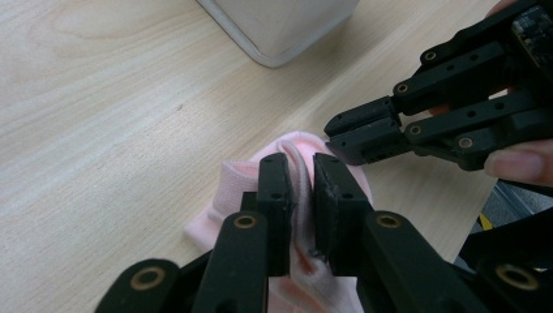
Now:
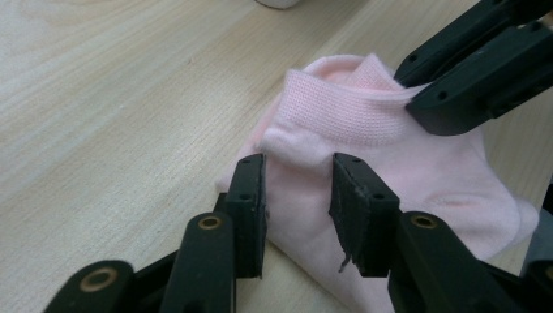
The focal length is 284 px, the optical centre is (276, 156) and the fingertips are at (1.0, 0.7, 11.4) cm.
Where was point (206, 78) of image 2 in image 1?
[193, 125]
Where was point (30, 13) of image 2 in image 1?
[38, 41]
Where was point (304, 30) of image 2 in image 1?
[286, 90]
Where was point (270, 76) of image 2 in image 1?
[249, 130]
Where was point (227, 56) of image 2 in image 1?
[215, 106]
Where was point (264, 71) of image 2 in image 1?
[244, 124]
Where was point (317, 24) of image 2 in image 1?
[299, 85]
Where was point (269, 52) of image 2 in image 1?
[252, 107]
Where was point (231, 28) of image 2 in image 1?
[223, 79]
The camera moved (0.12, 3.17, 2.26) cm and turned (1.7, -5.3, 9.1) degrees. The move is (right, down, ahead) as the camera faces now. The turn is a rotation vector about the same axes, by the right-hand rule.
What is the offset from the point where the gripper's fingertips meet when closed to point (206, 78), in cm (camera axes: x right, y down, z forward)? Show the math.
Same point in image 1: (193, 125)
Lens distortion: small
Without the rotation = (193, 125) rotated by (-1.7, 5.3, -9.1) degrees = (218, 145)
Disparity in y = 145 − 78 = 67 px
Pixels from centre = 145 − 156 = -11 px
Depth = (focal length × move down − pixels from centre × move ahead) ÷ disparity = (284 × 3.17 − (-11) × 2.26) ÷ 67 = (900.28 − (-24.86)) ÷ 67 = 925.14 ÷ 67 = 13.8 cm
Right of the camera = (x − centre x) × depth ÷ focal length = (206 − 276) × 13.8 ÷ 284 = -3.4 cm
Down from the camera = (y − centre y) × depth ÷ focal length = (78 − 156) × 13.8 ÷ 284 = -3.8 cm
From the fingertips = (right, down, depth) − fingertips = (-3.4, -3.8, 13.8) − (1.0, 0.7, 11.4) = (-4.4, -4.5, 2.4) cm
Between the fingers? no
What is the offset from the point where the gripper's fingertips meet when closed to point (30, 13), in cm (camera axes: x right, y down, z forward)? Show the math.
Same point in image 1: (38, 41)
Lens distortion: small
Without the rotation = (38, 41) rotated by (-1.7, 5.3, -9.1) degrees = (68, 92)
Disparity in y = 92 − 13 = 79 px
Pixels from centre = 92 − 156 = -64 px
Depth = (focal length × move down − pixels from centre × move ahead) ÷ disparity = (284 × 3.17 − (-64) × 2.26) ÷ 79 = (900.28 − (-144.64)) ÷ 79 = 1044.92 ÷ 79 = 13.2 cm
Right of the camera = (x − centre x) × depth ÷ focal length = (30 − 276) × 13.2 ÷ 284 = -11.4 cm
Down from the camera = (y − centre y) × depth ÷ focal length = (13 − 156) × 13.2 ÷ 284 = -6.6 cm
From the fingertips = (right, down, depth) − fingertips = (-11.4, -6.6, 13.2) − (1.0, 0.7, 11.4) = (-12.4, -7.3, 1.8) cm
Between the fingers? no
